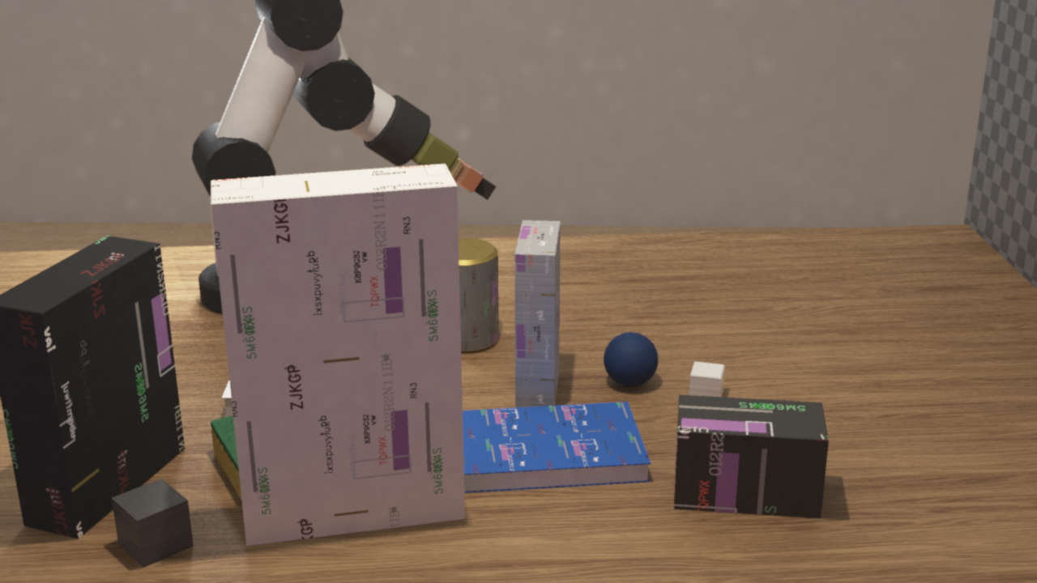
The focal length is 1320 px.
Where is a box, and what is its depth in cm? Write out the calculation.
Pixel: (88, 383)
Edges: (72, 254), (104, 516)
Size in pixels = √((104 − 72)² + (516 − 254)²) = 264 px
Actual size ≈ 23.0 cm
Depth = focal length × actual size ÷ size in pixels = 1320 × 23.0 ÷ 264 = 115.0 cm
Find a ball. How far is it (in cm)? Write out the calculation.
Pixel: (630, 359)
Edges: (603, 359), (658, 359)
Size in pixels = 658 − 603 = 55 px
Actual size ≈ 5.5 cm
Depth = focal length × actual size ÷ size in pixels = 1320 × 5.5 ÷ 55 = 132.0 cm
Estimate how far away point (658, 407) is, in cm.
133.3
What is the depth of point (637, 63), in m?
4.210
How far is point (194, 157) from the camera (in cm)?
153.0
